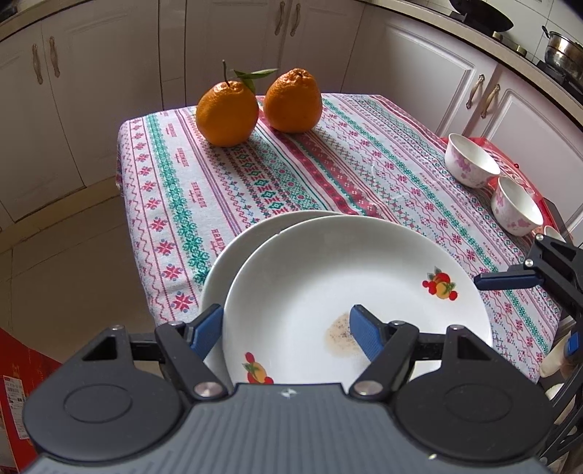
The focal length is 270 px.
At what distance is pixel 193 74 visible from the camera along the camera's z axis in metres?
0.762

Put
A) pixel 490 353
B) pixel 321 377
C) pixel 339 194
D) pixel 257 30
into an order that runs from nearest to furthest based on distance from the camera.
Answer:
1. pixel 490 353
2. pixel 321 377
3. pixel 339 194
4. pixel 257 30

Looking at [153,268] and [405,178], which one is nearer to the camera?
[153,268]

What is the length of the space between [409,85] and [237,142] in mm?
917

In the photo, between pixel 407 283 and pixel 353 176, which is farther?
pixel 353 176

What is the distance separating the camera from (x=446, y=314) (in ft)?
0.540

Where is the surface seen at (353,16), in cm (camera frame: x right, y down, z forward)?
(27.8, -97.6, 83.0)

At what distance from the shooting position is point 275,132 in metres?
0.360

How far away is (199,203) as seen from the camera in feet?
0.841

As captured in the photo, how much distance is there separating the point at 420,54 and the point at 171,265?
1083 millimetres

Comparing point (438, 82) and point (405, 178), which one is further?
point (438, 82)

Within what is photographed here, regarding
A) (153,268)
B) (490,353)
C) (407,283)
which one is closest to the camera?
(490,353)

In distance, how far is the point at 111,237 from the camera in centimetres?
84.8

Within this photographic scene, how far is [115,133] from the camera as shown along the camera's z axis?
75.1 centimetres

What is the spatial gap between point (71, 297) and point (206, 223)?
2.682 ft

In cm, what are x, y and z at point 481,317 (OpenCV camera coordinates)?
(13.0, 4.9, 14.6)

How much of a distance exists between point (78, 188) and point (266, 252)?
104.4 centimetres

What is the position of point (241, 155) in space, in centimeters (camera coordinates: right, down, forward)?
(-5.8, -10.9, 31.4)

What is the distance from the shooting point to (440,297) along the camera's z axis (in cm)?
17.3

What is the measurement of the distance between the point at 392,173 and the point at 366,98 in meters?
0.277

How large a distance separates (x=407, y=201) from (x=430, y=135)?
0.895ft

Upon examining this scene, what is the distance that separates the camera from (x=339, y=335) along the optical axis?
157mm

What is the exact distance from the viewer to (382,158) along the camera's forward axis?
37.0 centimetres
